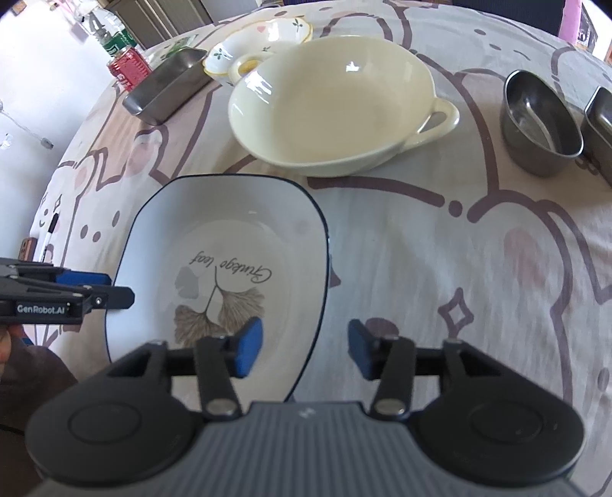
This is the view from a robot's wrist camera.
> Is the spot at <112, 387> less than 10 centimetres from the camera? Return JSON.
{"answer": true}
> What distance separates the spot at <479, 264> from the spot at <112, 387> in centimetres? Return JSON.
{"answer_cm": 23}
> Say how far the spot at <201, 111> is from the spot at <187, 83>. In centimetres, please. Return JSON.
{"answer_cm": 5}
> I want to know how far the spot at <333, 29> is from the camera. In centimetres, please. Return JSON.
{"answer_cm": 33}
> Is it the case that the spot at <304, 56> lies farther from the camera than the spot at <178, 159>? Return JSON.
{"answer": false}
> Depth reading at the spot at <187, 83> in centimetres? Return JSON.
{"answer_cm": 31}
